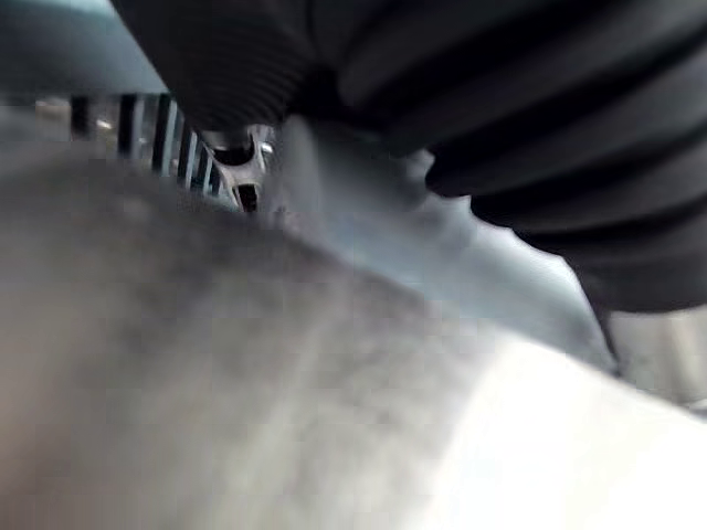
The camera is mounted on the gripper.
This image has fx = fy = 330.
[request] Who's closer to the camera, pixel x=17, y=229 or pixel x=236, y=335?
[reply] Pixel x=17, y=229.
[request] I want to know how far pixel x=305, y=442 is from the camera.
[reply] 86mm.
[request] How far does pixel x=679, y=325 lie from the point of view of this shot?
[reply] 92mm.
[request] does pixel x=46, y=296 sit further than 110mm away from the lens
True or false?
[reply] False.
